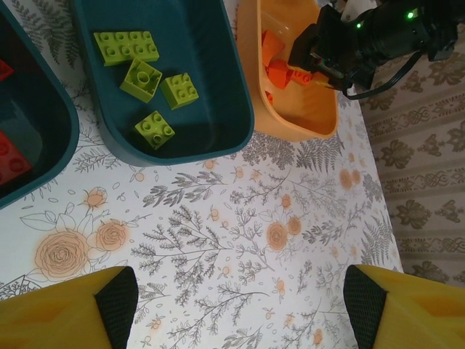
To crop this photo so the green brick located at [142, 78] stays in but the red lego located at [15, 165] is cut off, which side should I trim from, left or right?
left
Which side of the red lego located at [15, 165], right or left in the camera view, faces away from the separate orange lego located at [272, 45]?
left
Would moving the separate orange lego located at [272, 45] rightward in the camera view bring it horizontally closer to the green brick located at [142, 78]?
no
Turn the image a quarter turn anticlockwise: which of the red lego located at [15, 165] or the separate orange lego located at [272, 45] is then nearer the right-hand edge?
the red lego
